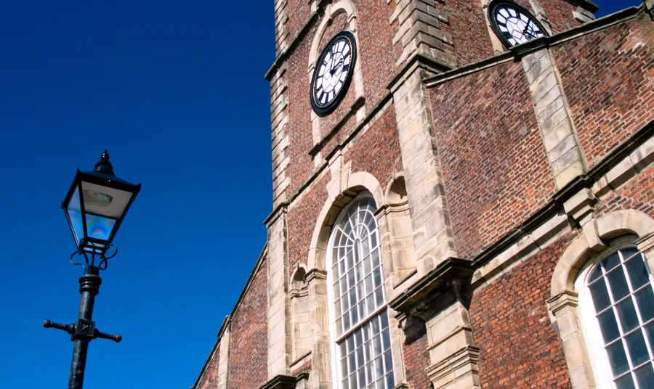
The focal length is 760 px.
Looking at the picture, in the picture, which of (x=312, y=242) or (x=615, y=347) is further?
(x=312, y=242)

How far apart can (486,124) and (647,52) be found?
305 cm

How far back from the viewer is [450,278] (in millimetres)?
11367

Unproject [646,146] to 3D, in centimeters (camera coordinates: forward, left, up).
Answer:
(909, -384, 58)

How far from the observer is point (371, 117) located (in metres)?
15.7

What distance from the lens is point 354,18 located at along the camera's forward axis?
706 inches

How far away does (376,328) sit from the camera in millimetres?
13867

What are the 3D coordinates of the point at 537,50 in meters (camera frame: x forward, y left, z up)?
(11.54, -3.21, 2.20)

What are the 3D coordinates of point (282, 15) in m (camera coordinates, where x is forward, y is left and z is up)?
(22.30, 1.32, 5.29)

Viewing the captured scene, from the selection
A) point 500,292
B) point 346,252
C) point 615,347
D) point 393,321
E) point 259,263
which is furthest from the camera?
point 259,263

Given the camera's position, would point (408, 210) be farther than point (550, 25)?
No

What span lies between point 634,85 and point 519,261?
9.24 feet

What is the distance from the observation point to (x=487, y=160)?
1191cm

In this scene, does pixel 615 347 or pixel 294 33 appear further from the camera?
pixel 294 33

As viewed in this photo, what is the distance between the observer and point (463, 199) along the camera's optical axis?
1215cm

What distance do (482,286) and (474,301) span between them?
253mm

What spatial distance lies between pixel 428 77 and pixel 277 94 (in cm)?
737

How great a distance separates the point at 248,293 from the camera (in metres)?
19.0

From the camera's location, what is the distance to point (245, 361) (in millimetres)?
17812

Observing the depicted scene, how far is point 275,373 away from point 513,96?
7.81 m

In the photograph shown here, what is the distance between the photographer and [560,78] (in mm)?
10969

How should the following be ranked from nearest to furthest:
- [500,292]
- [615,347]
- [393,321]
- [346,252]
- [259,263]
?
[615,347]
[500,292]
[393,321]
[346,252]
[259,263]

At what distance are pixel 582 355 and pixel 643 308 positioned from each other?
916 mm
